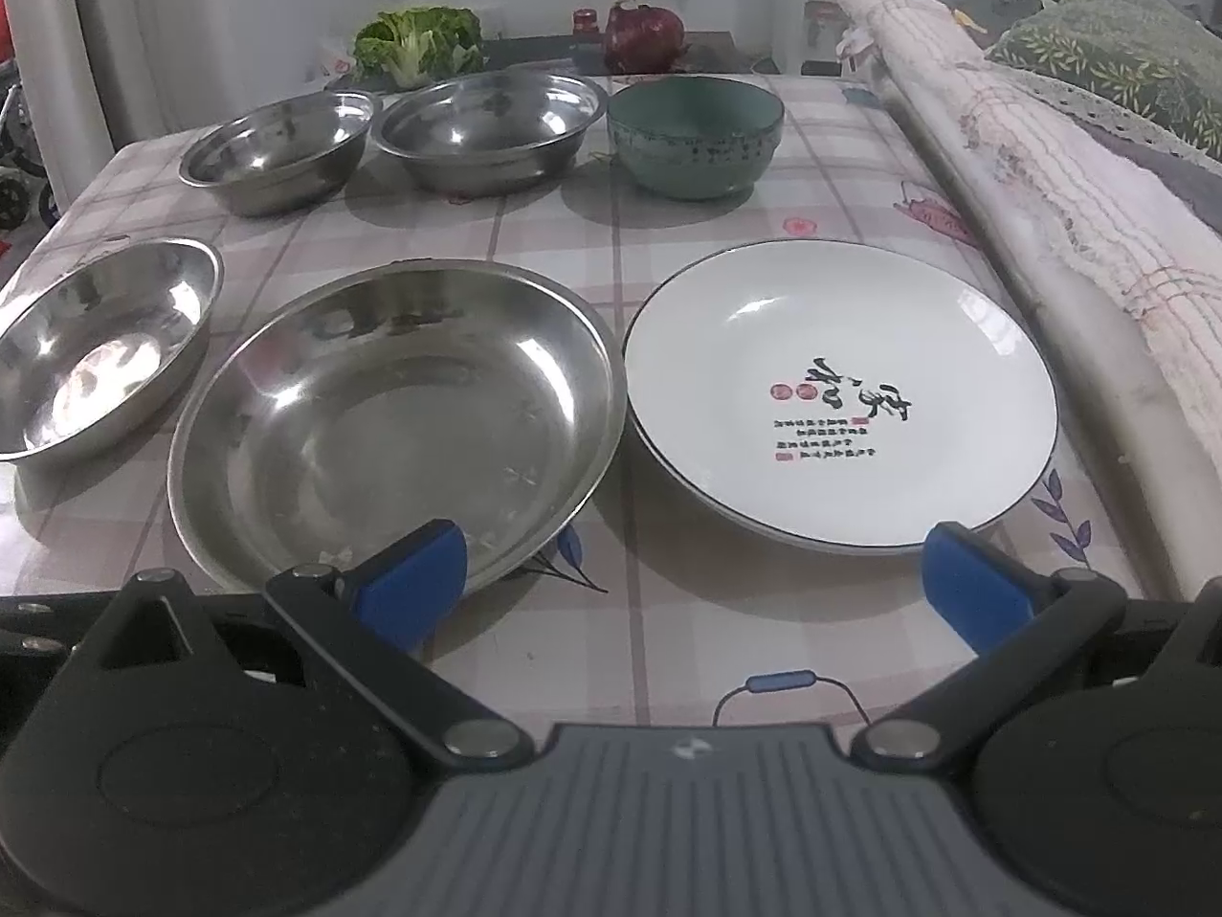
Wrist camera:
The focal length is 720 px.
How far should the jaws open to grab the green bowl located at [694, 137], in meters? Probably around 0.101 meters.
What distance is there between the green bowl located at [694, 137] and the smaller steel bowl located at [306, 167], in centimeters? That's roughly 26.3 centimeters.
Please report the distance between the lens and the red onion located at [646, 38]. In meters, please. The depth is 0.738 meters.
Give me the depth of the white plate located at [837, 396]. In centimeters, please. 30.7 centimeters, roughly.
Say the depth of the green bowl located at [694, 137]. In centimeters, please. 39.7 centimeters.
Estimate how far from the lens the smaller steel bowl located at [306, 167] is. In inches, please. Somewhere near 16.6 inches.
